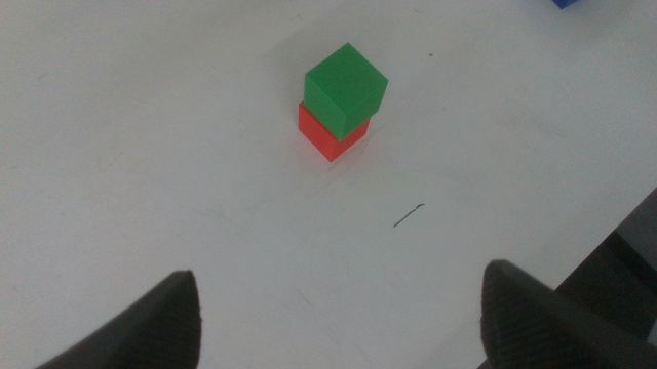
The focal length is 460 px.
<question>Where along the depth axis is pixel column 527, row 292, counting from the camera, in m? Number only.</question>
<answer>0.096</answer>
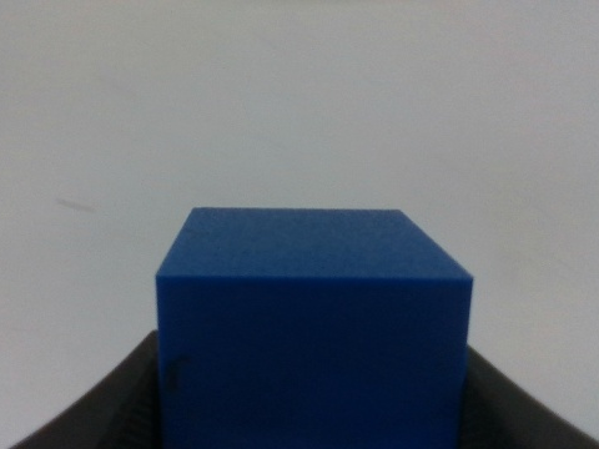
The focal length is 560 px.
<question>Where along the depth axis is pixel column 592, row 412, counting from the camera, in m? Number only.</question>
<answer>0.297</answer>
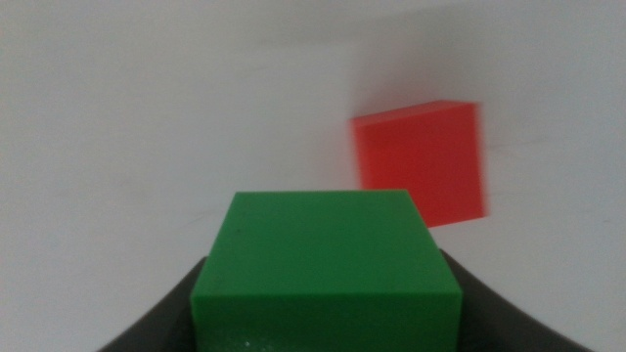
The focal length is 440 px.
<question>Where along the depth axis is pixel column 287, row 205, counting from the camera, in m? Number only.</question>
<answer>0.138</answer>
